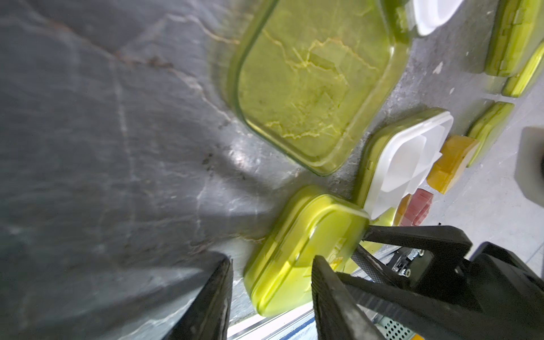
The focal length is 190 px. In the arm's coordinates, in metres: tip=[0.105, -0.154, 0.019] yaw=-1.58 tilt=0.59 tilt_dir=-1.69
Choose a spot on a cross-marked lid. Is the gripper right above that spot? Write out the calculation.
Cross-marked lid: pixel (401, 139)
Going straight down, the gripper lands at: (271, 270)
Offset right in the picture ≈ 0.091 m
Offset up in the picture ≈ 0.044 m
Picture right, in the arm's axes = (cos(yaw), sin(yaw)) = (cos(-1.58), sin(-1.58)) = (-0.009, -1.000)
Picture up, in the arm's axes = (-sin(yaw), cos(yaw)) = (1.000, -0.009)
Move = offset right · picture right + offset up · picture up = 0.091 · (-0.009, -1.000) + 0.044 · (1.000, -0.009) = (0.043, -0.091) m
Goal = tip + move = (0.105, -0.154) + (0.043, -0.091) = (0.148, -0.245) m
Distance to move = √(0.043² + (-0.091)²) = 0.101 m
Lined up (within 0.02 m)? 0.101 ≥ 0.02, so no
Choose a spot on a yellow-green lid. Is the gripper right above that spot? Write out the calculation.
Yellow-green lid: pixel (318, 64)
Going straight down, the gripper lands at: (271, 270)
Offset right in the picture ≈ 0.027 m
Offset up in the picture ≈ 0.084 m
Picture right, in the arm's axes = (cos(yaw), sin(yaw)) = (cos(-1.58), sin(-1.58)) = (-0.009, -1.000)
Picture up, in the arm's axes = (-sin(yaw), cos(yaw)) = (1.000, -0.009)
Move = offset right · picture right + offset up · picture up = 0.027 · (-0.009, -1.000) + 0.084 · (1.000, -0.009) = (0.084, -0.028) m
Goal = tip + move = (0.105, -0.154) + (0.084, -0.028) = (0.189, -0.182) m
Distance to move = √(0.084² + (-0.028)²) = 0.089 m
Lined up (within 0.02 m)? 0.089 ≥ 0.02, so no
